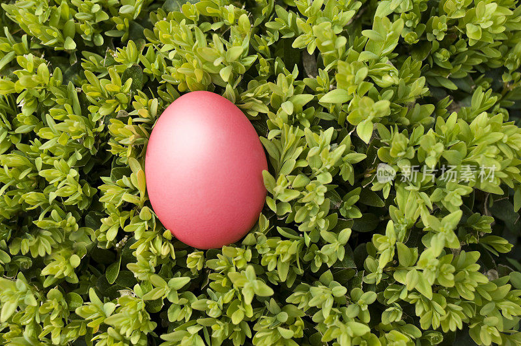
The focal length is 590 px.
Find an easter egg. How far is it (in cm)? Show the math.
Position in the image: (206, 170)
Edges: (195, 91), (215, 247)
Size in pixels = sqrt((215 - 195)^2 + (247 - 91)^2) = 157 px
Physical size: about 5.7 cm
Distance from the camera = focal length * physical size / size in pixels = 590 * 5.7 / 157 = 21.4 cm
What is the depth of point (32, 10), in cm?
24.9
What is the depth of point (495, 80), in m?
0.272
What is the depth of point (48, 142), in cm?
23.5
